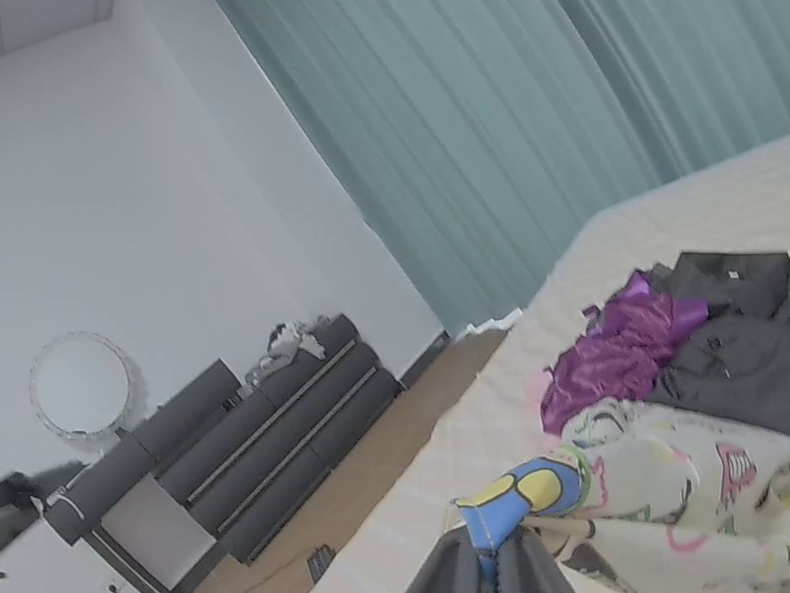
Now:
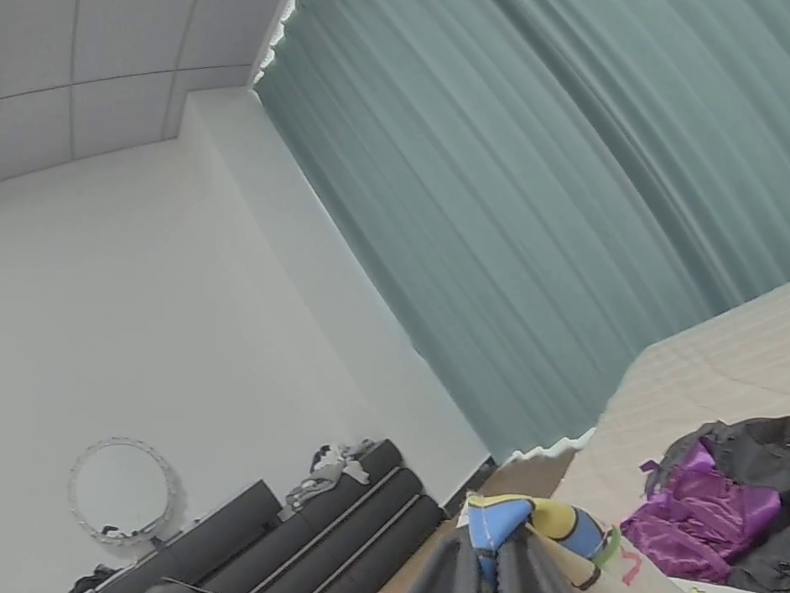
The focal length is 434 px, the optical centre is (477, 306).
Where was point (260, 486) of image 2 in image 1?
[218, 365]
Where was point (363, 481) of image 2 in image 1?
[320, 355]
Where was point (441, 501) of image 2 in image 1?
[397, 374]
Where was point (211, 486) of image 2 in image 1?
[170, 371]
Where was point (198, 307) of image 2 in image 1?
[143, 192]
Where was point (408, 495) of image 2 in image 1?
[365, 368]
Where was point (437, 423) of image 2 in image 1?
[390, 297]
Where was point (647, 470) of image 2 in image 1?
[589, 314]
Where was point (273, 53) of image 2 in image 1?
out of view
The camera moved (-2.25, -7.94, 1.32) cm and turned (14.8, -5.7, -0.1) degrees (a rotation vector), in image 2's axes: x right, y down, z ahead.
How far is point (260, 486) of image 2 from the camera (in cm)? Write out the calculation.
In image 1: (218, 365)
Lens distortion: too large to triangulate
Depth by eye ~ 169.1 cm
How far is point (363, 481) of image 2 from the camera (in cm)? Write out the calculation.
In image 1: (320, 355)
Lens distortion: too large to triangulate
Depth by eye ~ 198.1 cm
